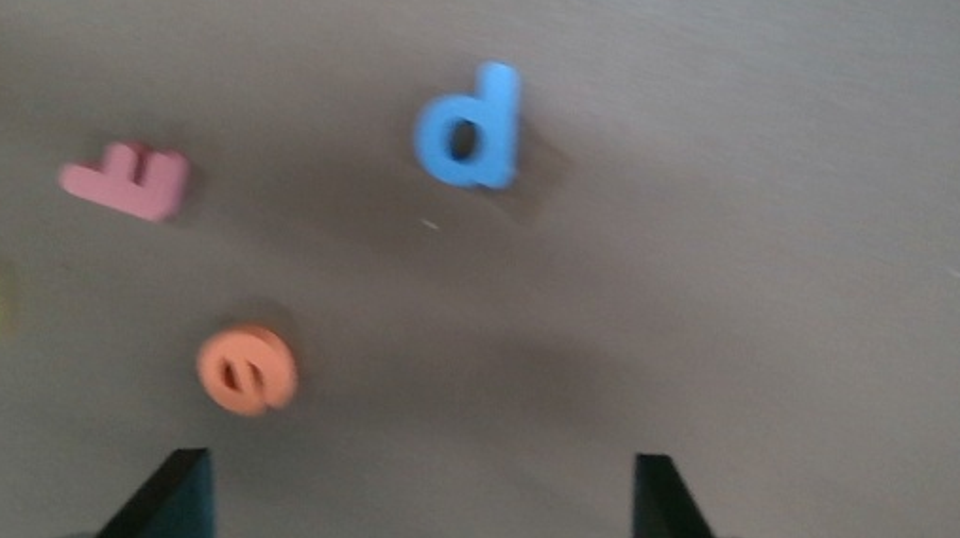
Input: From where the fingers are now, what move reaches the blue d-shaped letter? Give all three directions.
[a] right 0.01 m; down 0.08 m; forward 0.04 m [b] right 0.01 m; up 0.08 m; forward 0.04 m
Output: [b] right 0.01 m; up 0.08 m; forward 0.04 m
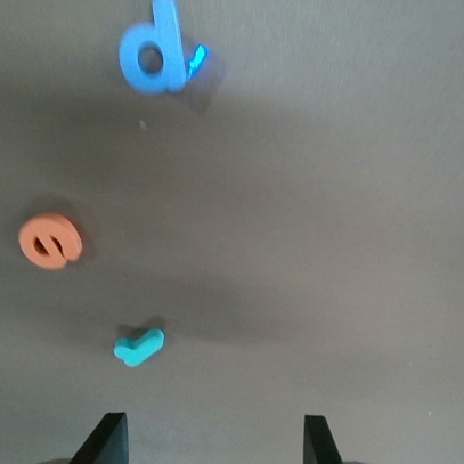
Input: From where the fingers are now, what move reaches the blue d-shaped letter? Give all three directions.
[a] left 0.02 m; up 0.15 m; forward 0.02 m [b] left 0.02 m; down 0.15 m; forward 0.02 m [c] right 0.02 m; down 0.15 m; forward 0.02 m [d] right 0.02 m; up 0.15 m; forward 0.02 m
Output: [a] left 0.02 m; up 0.15 m; forward 0.02 m
